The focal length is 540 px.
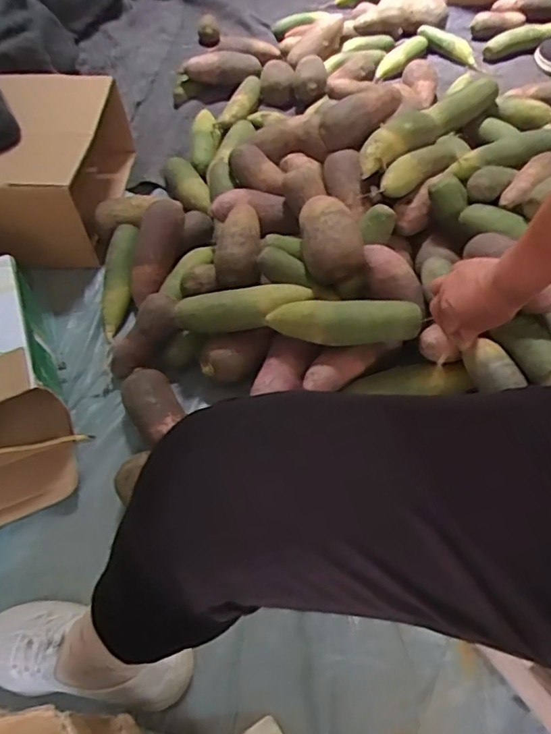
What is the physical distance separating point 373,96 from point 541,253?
0.603m

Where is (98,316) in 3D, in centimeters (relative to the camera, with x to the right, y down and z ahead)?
(-29.2, -8.4, 88.7)

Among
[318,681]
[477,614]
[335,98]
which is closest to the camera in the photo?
[477,614]

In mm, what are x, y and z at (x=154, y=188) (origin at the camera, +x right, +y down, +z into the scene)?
(-251, -370, 1117)

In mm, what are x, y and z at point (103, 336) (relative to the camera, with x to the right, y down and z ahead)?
(-281, -50, 879)

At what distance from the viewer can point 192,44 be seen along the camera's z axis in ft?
5.379

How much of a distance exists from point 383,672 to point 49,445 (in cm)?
51.7

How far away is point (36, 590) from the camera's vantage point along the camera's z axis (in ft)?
2.126

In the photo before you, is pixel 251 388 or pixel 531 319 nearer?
pixel 531 319

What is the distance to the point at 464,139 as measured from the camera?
108.1 cm

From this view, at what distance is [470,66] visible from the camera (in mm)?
1348

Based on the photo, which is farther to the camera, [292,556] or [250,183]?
[250,183]

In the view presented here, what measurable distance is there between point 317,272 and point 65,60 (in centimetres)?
107.4

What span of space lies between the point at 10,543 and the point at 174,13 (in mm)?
1586

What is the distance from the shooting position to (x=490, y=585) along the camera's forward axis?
30.7cm

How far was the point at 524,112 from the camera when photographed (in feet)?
3.388

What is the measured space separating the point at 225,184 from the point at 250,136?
12.2 cm

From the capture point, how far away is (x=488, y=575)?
0.306 meters

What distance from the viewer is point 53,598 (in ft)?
2.092

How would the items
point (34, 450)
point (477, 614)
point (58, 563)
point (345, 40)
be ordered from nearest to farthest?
1. point (477, 614)
2. point (58, 563)
3. point (34, 450)
4. point (345, 40)

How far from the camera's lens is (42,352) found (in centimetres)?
73.5

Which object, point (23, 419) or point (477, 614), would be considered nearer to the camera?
point (477, 614)

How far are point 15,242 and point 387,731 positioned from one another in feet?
3.026
